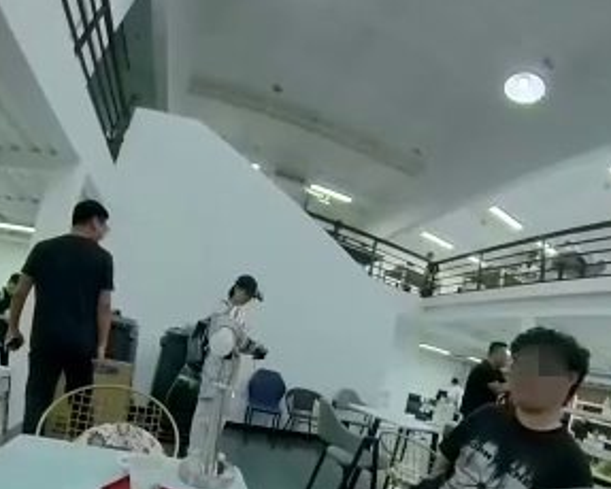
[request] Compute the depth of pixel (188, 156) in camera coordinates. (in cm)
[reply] 380.3 cm.
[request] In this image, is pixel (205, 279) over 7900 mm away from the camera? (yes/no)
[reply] No.
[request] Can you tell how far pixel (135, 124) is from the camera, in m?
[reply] 3.721 m.
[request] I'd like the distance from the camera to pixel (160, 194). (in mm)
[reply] 3537 mm.
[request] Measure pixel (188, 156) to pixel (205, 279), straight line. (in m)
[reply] 1.507 m.
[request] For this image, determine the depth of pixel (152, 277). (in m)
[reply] 3.200 m.
